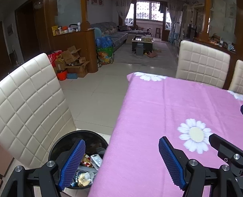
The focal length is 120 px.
[request] What distance separates the black trash bin seen at column 56, row 148 from the camera?
(A) 53.8 in
(B) 14.5 in
(C) 27.9 in
[reply] B
[request] Work out how far the pink daisy-print cloth seen at column 161, row 111 is from the camera's viewpoint.
(A) 1.9 in
(B) 7.9 in
(C) 16.4 in
(D) 3.9 in
[reply] C
[request] What's the depth to the spot at pixel column 180, row 116?
(A) 24.2 in
(B) 9.8 in
(C) 38.0 in
(D) 15.4 in
[reply] D
[request] camera to the cream padded chair seen at column 22, row 107 distance pls
(A) 7.3 in
(B) 13.5 in
[reply] B
